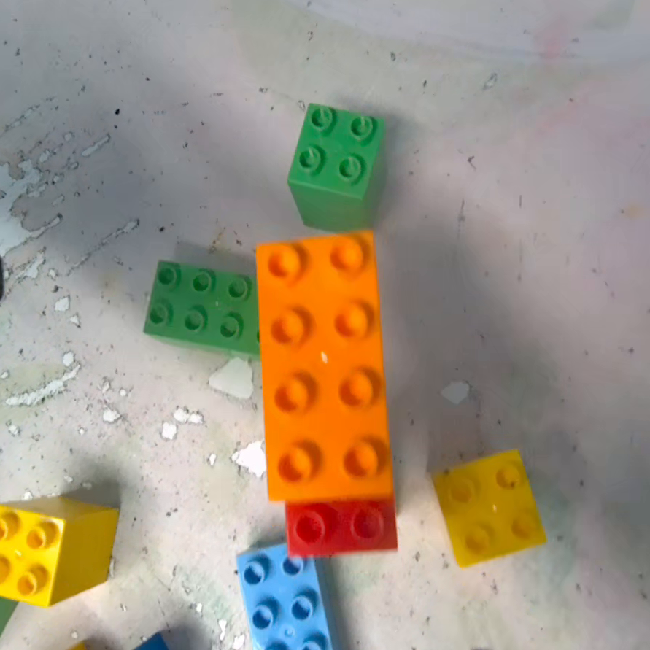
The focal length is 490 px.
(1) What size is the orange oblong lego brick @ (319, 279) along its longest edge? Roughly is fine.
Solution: approximately 0.06m
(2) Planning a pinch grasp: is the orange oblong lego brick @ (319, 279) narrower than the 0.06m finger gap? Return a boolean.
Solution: true
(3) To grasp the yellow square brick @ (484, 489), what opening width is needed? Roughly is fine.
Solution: approximately 0.03m
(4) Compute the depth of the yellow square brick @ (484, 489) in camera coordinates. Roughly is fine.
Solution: approximately 0.17m
